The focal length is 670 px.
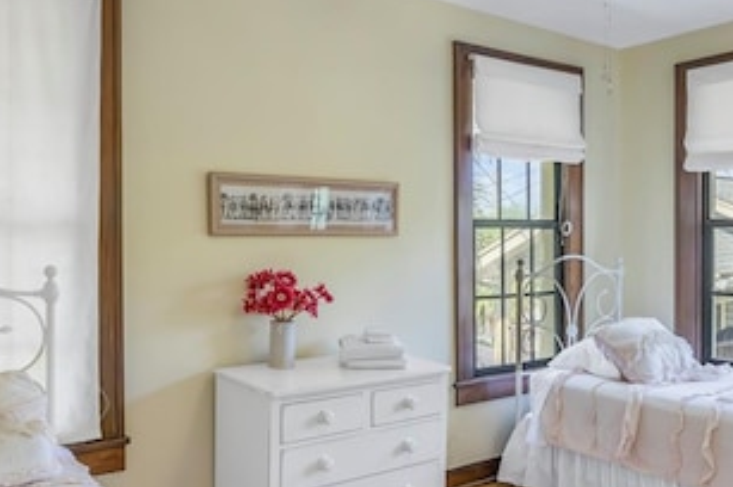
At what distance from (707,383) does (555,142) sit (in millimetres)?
1534

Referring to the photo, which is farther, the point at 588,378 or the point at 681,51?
the point at 681,51

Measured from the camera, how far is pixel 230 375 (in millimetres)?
2620

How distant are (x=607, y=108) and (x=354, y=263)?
7.11 feet

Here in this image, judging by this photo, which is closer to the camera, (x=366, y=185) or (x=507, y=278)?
(x=366, y=185)

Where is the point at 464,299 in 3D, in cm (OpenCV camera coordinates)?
(51, 30, 356)

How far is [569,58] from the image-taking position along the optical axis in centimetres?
412

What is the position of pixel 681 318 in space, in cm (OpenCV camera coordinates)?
(186, 46, 405)

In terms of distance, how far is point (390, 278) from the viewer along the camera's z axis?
3.29m

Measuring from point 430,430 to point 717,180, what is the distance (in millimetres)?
2449

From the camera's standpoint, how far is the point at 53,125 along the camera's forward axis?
2.35 metres

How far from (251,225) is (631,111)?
274 centimetres

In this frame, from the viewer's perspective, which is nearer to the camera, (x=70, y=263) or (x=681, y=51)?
(x=70, y=263)

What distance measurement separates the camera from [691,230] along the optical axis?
13.2ft

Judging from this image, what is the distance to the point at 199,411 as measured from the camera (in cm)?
268

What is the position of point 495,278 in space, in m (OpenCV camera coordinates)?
(0.72, 0.20, 3.81)

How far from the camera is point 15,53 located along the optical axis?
7.49ft

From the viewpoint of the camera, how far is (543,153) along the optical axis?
3.88m

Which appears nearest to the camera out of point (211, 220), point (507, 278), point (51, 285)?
point (51, 285)

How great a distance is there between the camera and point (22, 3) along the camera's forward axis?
7.56ft

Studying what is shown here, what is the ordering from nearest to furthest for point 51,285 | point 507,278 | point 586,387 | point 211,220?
point 51,285
point 211,220
point 586,387
point 507,278

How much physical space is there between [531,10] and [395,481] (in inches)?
99.9

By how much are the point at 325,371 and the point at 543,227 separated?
189cm
